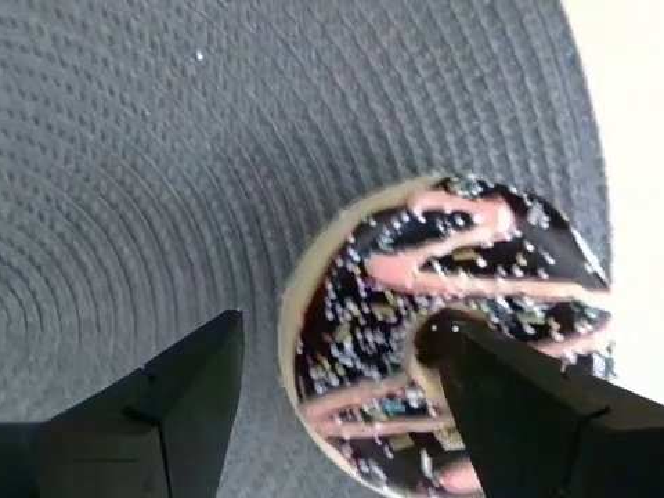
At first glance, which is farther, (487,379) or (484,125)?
(484,125)

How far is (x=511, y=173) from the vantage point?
0.450 feet

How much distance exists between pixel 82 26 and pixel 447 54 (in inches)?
4.06

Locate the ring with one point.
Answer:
[352,325]

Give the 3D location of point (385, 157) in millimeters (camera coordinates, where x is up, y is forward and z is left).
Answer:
(27, 132, -15)

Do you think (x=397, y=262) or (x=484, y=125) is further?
(x=484, y=125)

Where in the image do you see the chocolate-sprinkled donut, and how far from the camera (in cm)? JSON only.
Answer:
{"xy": [482, 263], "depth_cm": 10.0}

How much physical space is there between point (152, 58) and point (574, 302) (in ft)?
0.410

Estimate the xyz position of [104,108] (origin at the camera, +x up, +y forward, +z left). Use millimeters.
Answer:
(39, 121, 64)

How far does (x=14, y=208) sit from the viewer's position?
0.120 metres

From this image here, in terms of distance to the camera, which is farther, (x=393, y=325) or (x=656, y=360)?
(x=656, y=360)

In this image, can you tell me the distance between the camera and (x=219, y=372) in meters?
0.081

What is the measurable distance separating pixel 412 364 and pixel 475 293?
0.021m

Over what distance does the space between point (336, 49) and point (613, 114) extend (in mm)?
86

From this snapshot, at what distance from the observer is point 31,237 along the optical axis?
12.1 cm

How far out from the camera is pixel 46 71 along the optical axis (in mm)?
118

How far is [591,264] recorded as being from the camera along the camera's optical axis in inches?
4.22

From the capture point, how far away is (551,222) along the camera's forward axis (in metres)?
0.104

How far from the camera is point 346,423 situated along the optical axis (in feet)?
0.334
